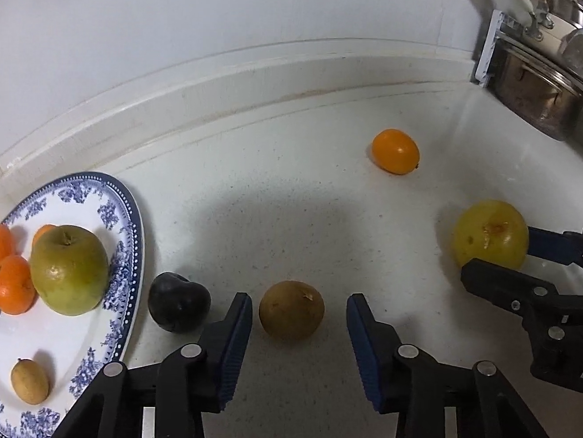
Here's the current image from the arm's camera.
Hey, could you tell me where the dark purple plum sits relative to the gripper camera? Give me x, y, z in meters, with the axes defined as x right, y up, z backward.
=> (-0.053, -0.031, -0.108)
